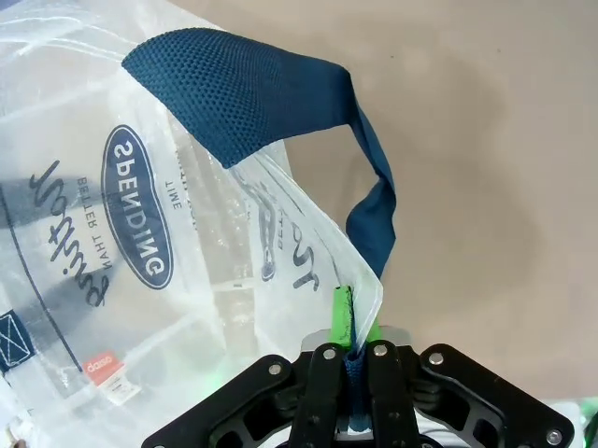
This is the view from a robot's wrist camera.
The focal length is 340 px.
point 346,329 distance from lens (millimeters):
116
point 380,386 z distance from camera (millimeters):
84
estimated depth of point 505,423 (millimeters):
65
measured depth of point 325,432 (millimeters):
71
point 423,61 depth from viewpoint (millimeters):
226
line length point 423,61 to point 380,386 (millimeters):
237
